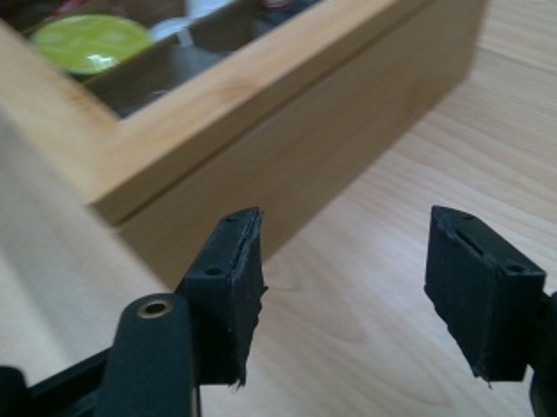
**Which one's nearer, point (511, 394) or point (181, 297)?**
Point (181, 297)

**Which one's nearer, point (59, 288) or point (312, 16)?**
Point (312, 16)

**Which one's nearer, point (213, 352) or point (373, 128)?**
Point (213, 352)

